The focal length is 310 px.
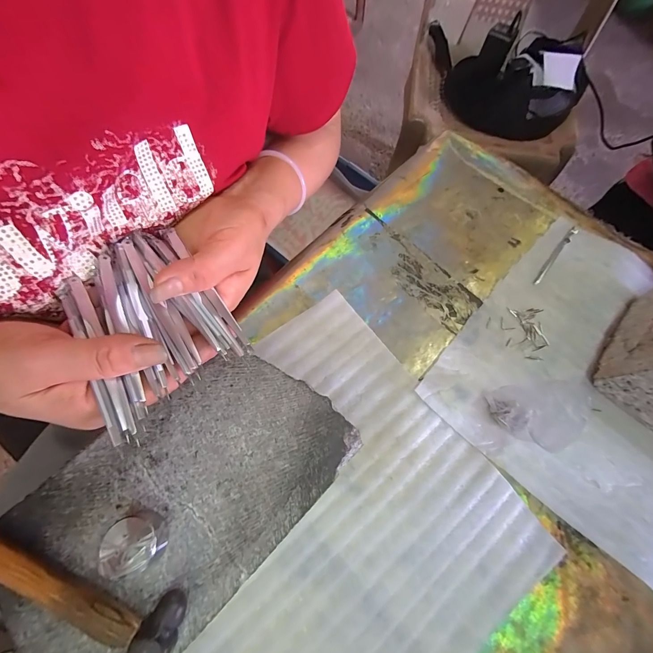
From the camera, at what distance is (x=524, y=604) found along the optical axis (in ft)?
0.849

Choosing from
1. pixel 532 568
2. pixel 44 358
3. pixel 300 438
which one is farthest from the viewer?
pixel 532 568

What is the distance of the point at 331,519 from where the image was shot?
270 millimetres

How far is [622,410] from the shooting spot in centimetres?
31.8

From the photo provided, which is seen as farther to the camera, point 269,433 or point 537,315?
point 537,315

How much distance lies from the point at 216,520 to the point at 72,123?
253 mm

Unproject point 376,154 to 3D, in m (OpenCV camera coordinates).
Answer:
(0.197, -0.676, 1.208)

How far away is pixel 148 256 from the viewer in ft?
0.679

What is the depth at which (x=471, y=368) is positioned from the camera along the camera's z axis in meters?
0.324

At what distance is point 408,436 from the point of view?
0.296 metres

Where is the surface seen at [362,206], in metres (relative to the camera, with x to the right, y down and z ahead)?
(0.046, -0.152, 0.390)

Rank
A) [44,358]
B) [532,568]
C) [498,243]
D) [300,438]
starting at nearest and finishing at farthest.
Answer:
[44,358] → [300,438] → [532,568] → [498,243]

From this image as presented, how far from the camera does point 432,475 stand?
0.284 m

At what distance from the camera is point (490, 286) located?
0.362 m

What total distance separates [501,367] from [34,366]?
1.236ft

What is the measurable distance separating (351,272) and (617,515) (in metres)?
0.340

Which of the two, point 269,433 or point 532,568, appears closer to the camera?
point 269,433

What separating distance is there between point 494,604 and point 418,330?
0.244m

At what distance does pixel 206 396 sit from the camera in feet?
0.820

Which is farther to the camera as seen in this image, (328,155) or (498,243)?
(498,243)

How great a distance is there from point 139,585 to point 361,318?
280 millimetres

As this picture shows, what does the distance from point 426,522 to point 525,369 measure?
0.188 m

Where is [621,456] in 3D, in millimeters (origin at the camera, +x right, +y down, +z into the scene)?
(291, 128, 303)
